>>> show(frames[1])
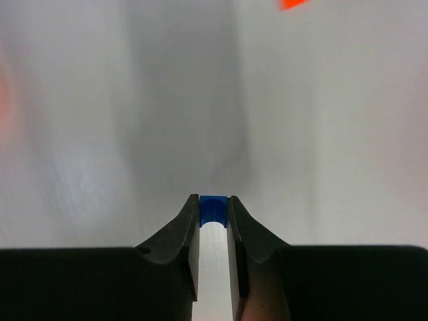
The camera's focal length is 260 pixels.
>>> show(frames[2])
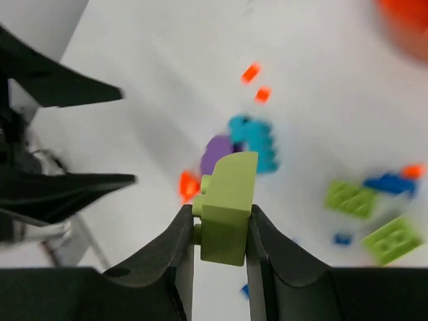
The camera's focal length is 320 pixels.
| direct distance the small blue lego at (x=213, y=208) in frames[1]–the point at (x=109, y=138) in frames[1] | 3 inches. |
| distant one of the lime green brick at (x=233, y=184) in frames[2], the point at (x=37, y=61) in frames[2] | The point at (x=37, y=61) in frames[2]. |
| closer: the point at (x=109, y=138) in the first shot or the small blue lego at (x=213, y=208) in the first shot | The small blue lego at (x=213, y=208) in the first shot. |
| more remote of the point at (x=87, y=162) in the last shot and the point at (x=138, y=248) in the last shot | The point at (x=87, y=162) in the last shot. |
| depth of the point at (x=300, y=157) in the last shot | 15 inches. |
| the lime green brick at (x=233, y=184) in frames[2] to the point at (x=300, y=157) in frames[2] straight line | 10 inches. |
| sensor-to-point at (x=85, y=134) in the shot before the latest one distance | 6 inches. |
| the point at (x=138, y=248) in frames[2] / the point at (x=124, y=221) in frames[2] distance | 2 inches. |
